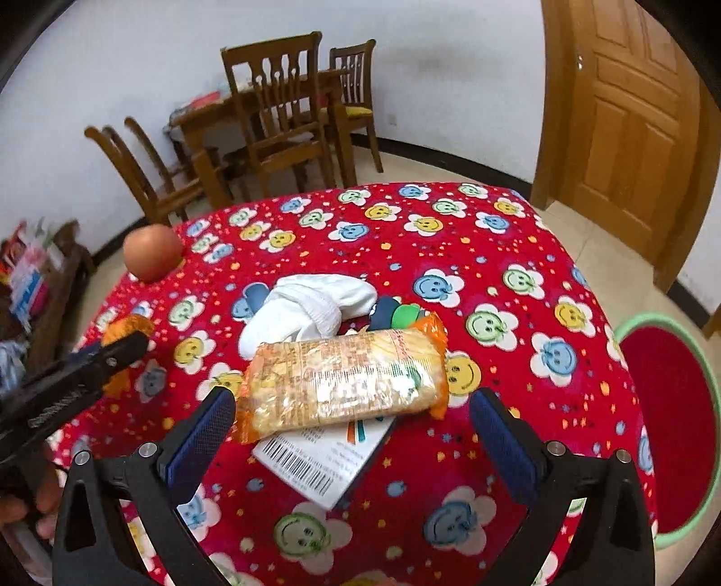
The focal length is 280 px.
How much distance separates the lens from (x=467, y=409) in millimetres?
136

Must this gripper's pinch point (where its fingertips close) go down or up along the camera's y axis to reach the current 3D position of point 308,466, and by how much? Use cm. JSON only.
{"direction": "down", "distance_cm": 3.5}

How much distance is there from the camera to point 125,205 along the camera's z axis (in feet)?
5.244

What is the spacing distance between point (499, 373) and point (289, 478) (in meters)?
0.128

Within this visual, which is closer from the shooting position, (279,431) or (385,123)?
(279,431)

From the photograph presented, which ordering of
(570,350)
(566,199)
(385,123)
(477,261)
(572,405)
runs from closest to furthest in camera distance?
(572,405) < (570,350) < (477,261) < (566,199) < (385,123)

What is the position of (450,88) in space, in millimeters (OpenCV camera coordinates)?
(571, -1307, 1198)

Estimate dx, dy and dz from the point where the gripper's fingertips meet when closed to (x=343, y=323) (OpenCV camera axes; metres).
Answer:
(-0.008, -0.027, 0.051)

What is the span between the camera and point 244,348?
0.455 ft

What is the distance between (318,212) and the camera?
0.960 feet

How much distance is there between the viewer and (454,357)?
0.159m

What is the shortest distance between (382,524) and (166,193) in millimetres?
1873

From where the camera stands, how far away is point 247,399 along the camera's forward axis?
0.117 metres

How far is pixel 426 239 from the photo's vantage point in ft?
0.794

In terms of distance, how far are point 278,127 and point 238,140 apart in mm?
1125

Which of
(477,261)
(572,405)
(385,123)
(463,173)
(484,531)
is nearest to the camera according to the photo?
(484,531)

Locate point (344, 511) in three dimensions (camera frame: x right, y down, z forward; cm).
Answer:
(-0.5, 9.9, 11.0)

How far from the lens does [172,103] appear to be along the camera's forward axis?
1.293m

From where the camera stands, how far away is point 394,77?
1.413m

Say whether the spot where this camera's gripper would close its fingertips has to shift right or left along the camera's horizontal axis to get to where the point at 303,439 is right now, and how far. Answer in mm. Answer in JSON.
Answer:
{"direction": "left", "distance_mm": 25}

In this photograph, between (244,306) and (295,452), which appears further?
(244,306)

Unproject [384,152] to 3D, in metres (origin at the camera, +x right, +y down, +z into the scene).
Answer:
(0.237, -1.241, 1.966)

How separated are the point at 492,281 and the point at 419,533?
7.04 inches

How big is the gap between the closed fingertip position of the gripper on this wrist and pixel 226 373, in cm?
9.8

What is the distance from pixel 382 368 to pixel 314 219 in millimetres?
214

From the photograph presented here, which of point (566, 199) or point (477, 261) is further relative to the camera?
point (566, 199)

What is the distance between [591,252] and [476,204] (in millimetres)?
1261
